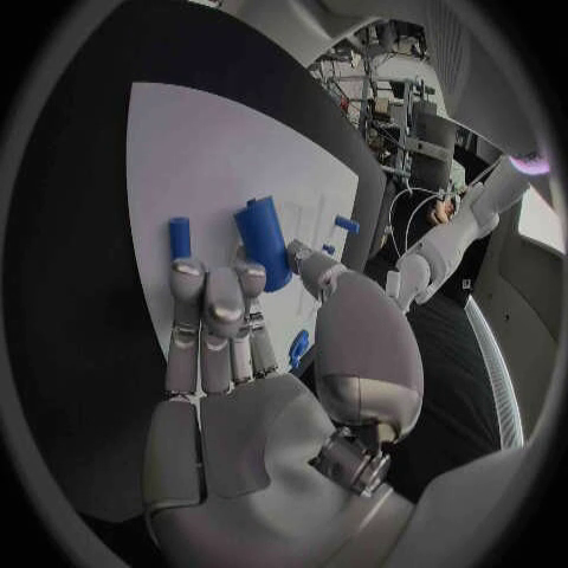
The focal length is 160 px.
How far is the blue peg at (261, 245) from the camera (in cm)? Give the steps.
Physical size ≈ 3.2 cm
Edges: (245, 250), (282, 240)
Size in the image = √((282 − 245)² + (250 − 240)²) = 38 px
Depth = focal length × physical size / size in the image = 160 × 3.2 / 38 = 13.5 cm
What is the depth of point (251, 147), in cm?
11.9
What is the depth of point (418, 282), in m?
0.304
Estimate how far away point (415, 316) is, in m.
1.465
